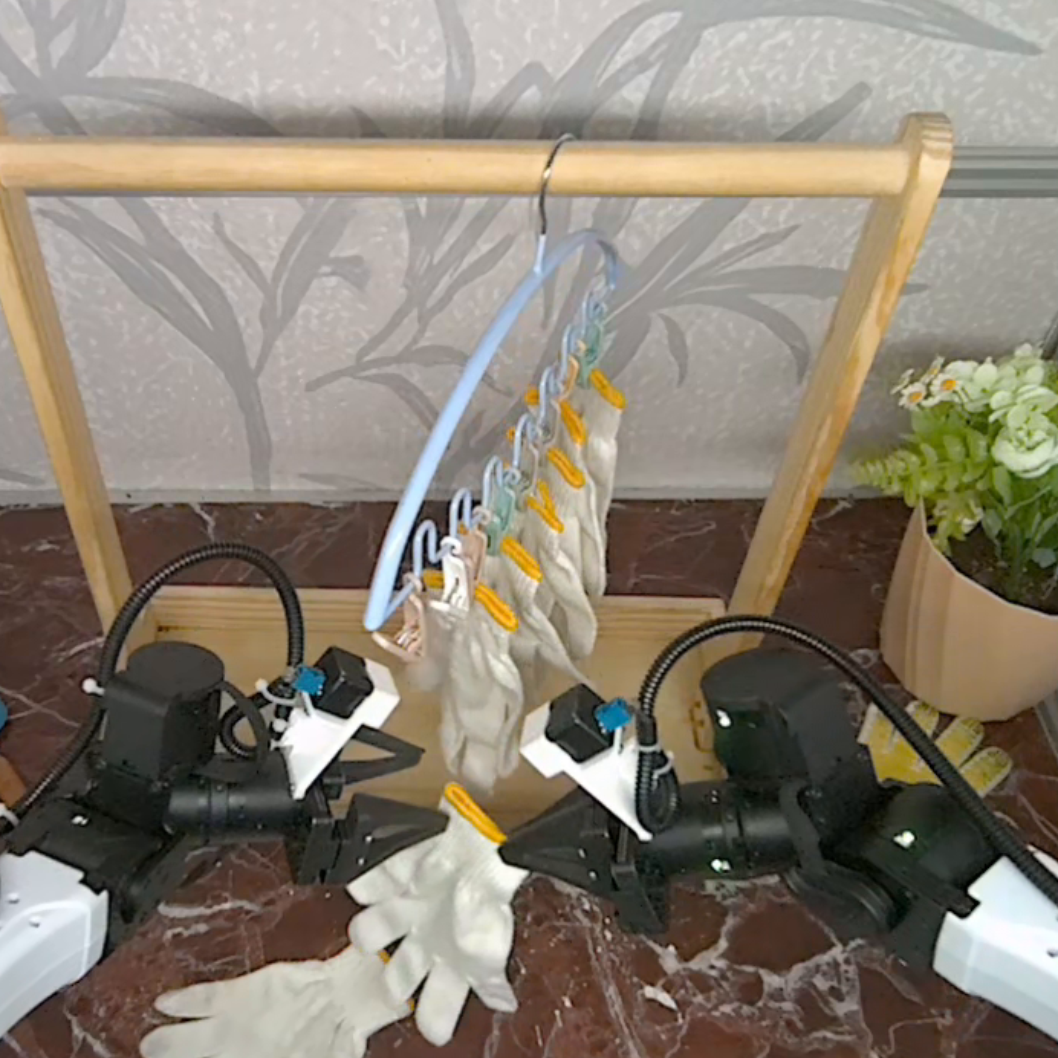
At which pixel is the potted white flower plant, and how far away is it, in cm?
(988, 609), 90.9 cm
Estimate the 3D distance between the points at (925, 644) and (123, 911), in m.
0.741
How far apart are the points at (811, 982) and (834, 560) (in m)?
0.469
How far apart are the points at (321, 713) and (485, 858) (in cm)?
15.0
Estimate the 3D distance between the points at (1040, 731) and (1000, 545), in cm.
20.2
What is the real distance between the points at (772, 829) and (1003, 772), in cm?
52.4
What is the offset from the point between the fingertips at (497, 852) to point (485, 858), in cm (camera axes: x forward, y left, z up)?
0.9, 0.7, -0.6
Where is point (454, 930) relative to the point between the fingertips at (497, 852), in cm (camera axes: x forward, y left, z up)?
3.6, 2.5, -6.0
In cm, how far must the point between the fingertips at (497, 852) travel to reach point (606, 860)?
7.9
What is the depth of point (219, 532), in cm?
120.9
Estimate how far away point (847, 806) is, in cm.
59.3
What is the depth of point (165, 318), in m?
1.099
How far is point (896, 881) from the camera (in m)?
0.535
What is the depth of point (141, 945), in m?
0.914
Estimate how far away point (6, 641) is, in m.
1.122
